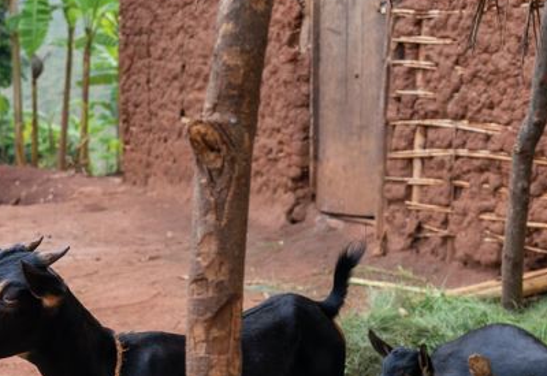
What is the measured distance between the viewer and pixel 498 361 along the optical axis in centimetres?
561

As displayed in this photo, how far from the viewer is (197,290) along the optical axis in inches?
95.4

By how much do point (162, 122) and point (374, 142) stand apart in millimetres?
3298

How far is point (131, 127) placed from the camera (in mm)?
12641

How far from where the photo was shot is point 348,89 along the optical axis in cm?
993

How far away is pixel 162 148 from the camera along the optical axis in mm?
12194

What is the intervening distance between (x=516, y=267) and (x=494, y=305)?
427 millimetres

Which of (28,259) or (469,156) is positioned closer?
(28,259)

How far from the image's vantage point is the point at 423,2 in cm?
893

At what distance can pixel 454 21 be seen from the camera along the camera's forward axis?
867cm

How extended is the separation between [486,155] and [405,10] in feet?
5.12

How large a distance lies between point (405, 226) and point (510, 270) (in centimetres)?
215

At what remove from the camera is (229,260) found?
240 cm

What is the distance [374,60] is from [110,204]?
4234 mm

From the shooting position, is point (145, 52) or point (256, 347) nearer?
point (256, 347)

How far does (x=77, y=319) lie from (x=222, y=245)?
1.15 meters

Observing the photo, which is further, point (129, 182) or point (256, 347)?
point (129, 182)

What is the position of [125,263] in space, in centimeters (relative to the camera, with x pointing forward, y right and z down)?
(954, -140, 71)

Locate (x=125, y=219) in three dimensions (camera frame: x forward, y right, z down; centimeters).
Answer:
(1161, -171, 36)

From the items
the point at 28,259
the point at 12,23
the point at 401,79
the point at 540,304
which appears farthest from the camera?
the point at 12,23

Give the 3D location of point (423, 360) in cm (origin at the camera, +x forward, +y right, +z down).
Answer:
(504, 75, 87)

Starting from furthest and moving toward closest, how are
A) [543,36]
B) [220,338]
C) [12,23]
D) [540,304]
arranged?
[12,23] > [540,304] > [543,36] > [220,338]

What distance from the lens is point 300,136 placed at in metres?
10.2
